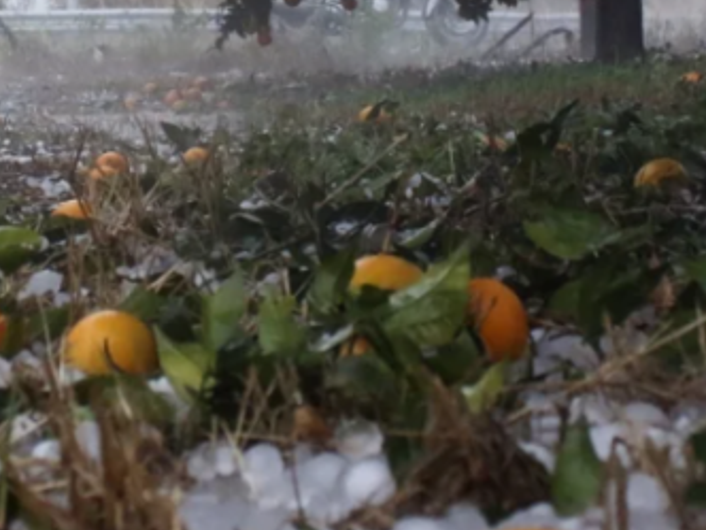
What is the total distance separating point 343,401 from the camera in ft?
3.81

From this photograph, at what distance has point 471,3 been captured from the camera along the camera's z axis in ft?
28.0

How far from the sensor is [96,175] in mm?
2148

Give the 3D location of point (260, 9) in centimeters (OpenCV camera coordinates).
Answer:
(-52, -143, 827)

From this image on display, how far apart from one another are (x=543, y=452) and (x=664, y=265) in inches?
22.4

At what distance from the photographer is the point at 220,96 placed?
6.18 meters

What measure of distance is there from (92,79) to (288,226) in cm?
663

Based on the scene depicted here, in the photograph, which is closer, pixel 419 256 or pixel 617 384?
pixel 617 384

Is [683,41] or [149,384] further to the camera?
[683,41]

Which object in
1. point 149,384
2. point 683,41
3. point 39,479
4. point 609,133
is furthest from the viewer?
point 683,41

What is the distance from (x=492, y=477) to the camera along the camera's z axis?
99cm

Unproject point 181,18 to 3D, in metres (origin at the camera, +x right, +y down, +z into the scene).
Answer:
(-1.34, -1.94, 11.54)

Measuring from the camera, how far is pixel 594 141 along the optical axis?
2527 millimetres

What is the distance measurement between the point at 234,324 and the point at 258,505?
0.91ft

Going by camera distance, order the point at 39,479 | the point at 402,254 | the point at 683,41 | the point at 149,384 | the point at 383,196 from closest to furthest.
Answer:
1. the point at 39,479
2. the point at 149,384
3. the point at 402,254
4. the point at 383,196
5. the point at 683,41

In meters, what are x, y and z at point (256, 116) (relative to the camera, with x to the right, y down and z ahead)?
(-0.28, -0.43, 4.30)

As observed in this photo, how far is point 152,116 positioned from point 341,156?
2.90m

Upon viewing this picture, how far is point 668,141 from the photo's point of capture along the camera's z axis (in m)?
2.52

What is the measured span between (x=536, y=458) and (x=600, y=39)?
7516mm

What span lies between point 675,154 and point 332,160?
1.77 feet

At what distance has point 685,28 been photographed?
12545mm

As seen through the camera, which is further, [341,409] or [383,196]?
[383,196]

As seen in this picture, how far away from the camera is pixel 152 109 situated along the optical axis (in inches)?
233
